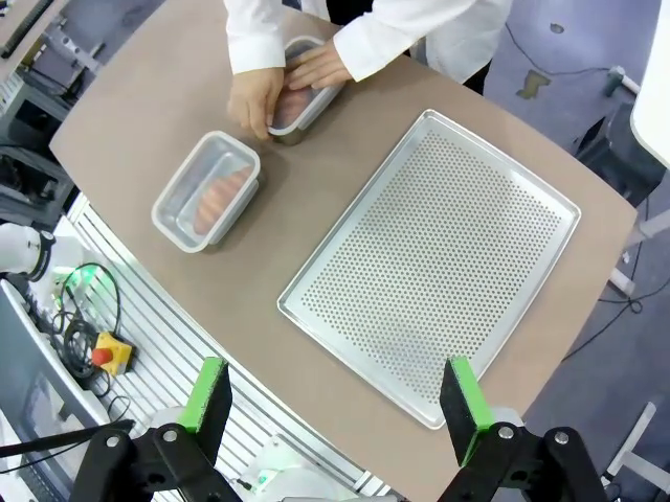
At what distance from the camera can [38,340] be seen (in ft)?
2.483

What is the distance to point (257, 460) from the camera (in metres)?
0.665

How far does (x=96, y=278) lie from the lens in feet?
2.669

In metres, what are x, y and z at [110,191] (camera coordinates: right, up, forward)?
(-0.472, 0.138, 0.688)

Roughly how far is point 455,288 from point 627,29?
220.7cm

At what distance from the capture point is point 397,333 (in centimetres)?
53.8

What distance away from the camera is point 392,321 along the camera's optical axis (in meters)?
0.543

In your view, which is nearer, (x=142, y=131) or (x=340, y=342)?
(x=340, y=342)

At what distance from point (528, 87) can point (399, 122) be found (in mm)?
1293

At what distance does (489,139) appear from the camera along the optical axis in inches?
22.30

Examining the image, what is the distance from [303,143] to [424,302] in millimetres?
329

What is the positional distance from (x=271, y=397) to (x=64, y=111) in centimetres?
174.4

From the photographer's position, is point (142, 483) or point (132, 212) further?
point (132, 212)

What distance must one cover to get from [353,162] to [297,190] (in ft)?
0.331

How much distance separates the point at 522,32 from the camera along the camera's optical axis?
152.0 centimetres

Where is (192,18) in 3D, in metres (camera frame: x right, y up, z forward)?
(-0.349, 0.581, 0.743)

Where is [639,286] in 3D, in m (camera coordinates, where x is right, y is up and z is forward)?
(1.278, -0.118, 1.236)

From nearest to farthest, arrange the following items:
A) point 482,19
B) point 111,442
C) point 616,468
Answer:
point 111,442, point 482,19, point 616,468

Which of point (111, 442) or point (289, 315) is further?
point (289, 315)

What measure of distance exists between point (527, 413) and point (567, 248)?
3.396ft

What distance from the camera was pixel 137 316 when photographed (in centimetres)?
77.9

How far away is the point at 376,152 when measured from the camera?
1.955 feet

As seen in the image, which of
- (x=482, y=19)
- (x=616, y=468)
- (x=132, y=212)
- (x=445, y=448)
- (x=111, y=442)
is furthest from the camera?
(x=616, y=468)
